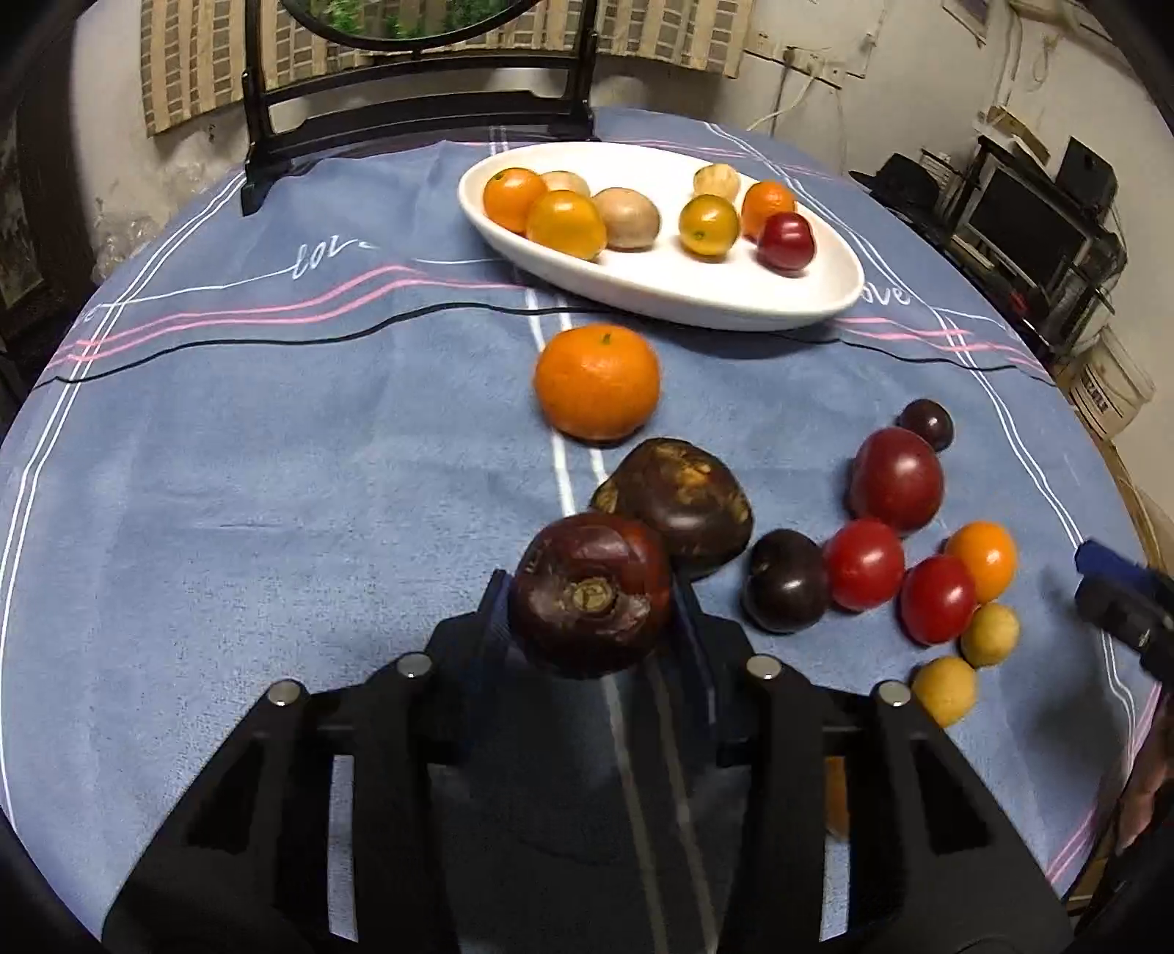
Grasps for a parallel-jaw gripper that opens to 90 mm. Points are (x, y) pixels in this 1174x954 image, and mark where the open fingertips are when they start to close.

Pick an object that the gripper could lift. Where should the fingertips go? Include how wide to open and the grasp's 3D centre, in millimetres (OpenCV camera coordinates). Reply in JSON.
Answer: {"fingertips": [[488, 385], [698, 415]], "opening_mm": 77, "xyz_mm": [3, -24, 159]}

